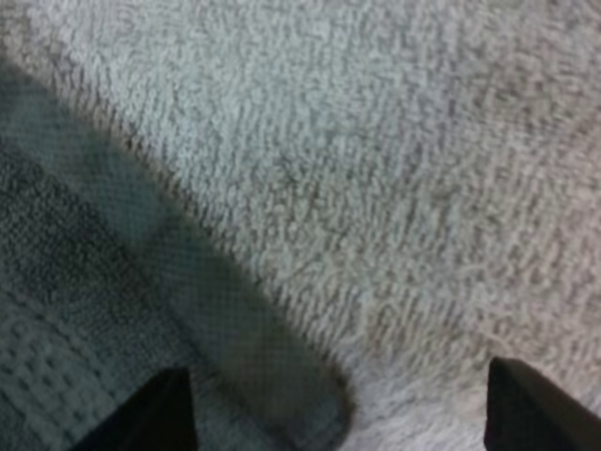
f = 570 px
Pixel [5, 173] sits 12.9 centimetres from the camera.
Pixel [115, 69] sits 12.1 centimetres from the camera.
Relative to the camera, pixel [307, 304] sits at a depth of 13.4 centimetres.
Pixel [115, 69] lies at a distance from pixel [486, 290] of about 9.4 centimetres.
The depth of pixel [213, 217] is 12.9 centimetres.
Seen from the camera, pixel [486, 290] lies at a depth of 12.8 centimetres.
